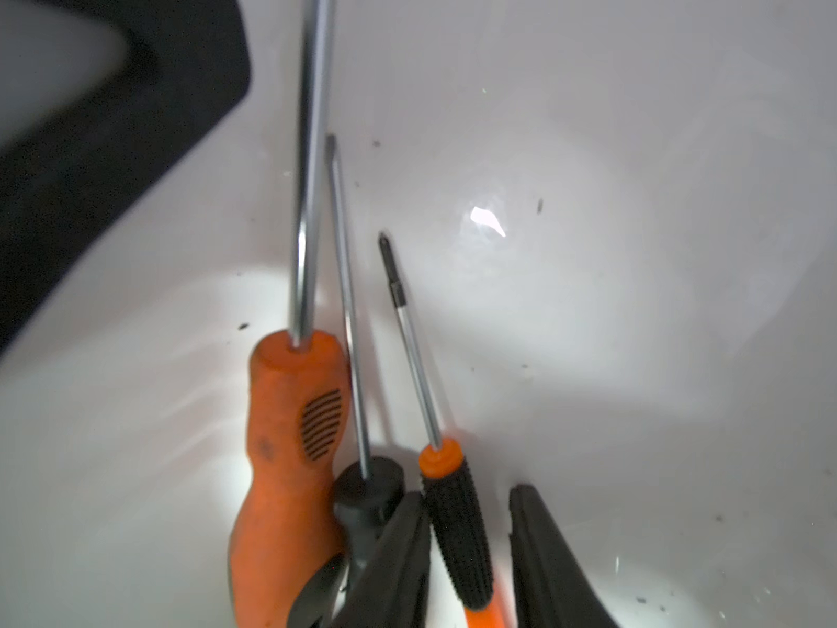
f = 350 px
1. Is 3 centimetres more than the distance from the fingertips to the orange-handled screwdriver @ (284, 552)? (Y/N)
N
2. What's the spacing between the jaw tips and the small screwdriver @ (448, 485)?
approximately 2 centimetres
